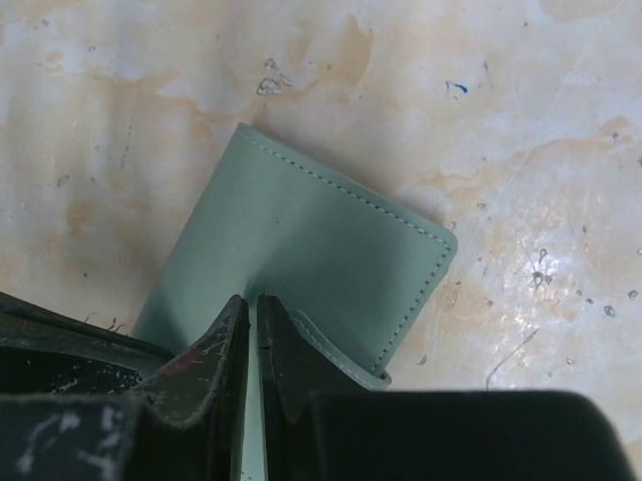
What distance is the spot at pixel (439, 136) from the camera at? 15.2 centimeters
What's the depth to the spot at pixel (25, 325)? 11.7 centimeters
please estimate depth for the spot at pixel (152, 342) 16.5 centimeters
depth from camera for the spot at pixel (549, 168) 14.9 centimeters
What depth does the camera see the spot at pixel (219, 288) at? 15.5 centimeters
